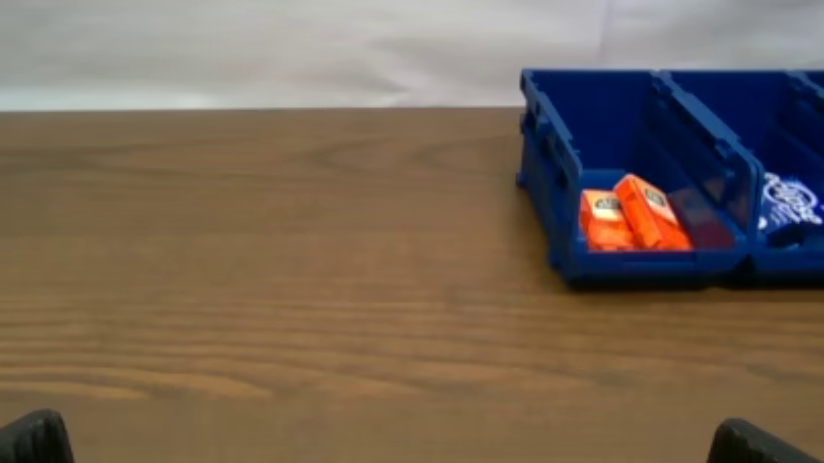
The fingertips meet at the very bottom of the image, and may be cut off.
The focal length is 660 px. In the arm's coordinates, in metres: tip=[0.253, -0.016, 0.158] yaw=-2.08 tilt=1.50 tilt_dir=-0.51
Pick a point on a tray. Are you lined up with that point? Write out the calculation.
Tray: pixel (632, 262)
Where the gripper would land if it went straight down: below the picture
Error right in the picture ~ 0.129 m
Error up in the picture ~ 0.241 m
Picture right, in the arm's axes = (cos(yaw), sin(yaw)) = (cos(-2.08), sin(-2.08)) = (-0.487, -0.873)
Picture up, in the arm's axes = (-sin(yaw), cos(yaw)) = (0.873, -0.487)
Move = error right * picture right + error up * picture up = 0.129 * (-0.487, -0.873) + 0.241 * (0.873, -0.487) = (0.148, -0.230) m
New position = tip + move = (0.253, -0.016) + (0.148, -0.230) = (0.401, -0.246) m
Length of the move = sqrt(0.148**2 + (-0.230)**2) = 0.274 m
Lined up (within 0.02 m)? 0.274 >= 0.02, so no
